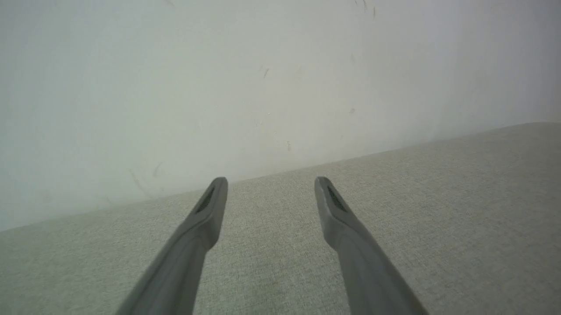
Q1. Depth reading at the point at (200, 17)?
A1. 0.262 m

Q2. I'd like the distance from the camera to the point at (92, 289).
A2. 0.173 m

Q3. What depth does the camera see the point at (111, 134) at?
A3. 0.292 m

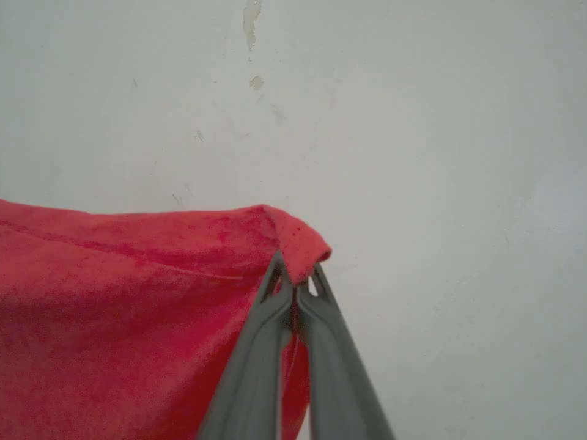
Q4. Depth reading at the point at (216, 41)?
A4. 0.374 m

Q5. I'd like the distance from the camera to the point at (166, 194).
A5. 0.404 m

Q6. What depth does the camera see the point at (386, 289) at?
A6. 0.342 m

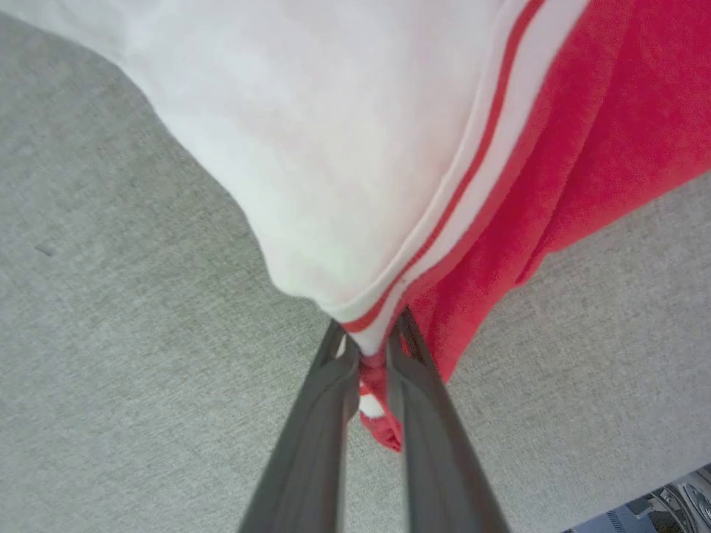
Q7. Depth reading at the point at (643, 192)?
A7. 0.094 m

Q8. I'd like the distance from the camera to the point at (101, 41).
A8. 0.095 m

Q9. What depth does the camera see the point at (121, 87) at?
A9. 0.102 m

